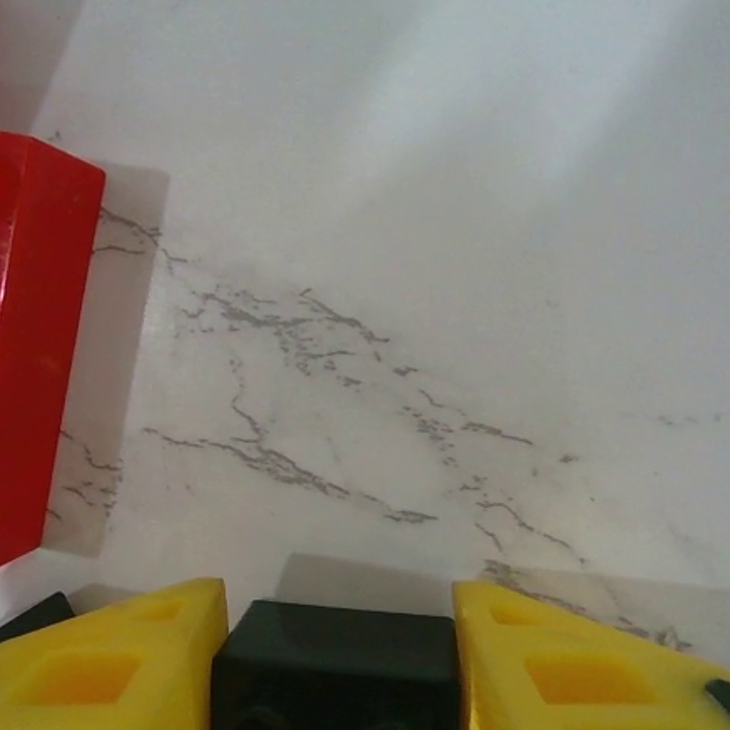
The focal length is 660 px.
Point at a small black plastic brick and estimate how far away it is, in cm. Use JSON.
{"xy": [333, 684], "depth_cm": 7.5}
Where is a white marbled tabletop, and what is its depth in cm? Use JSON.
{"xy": [500, 207], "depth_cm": 9.4}
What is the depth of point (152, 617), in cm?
8.0
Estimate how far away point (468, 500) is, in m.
0.096
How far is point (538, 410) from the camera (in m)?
0.094
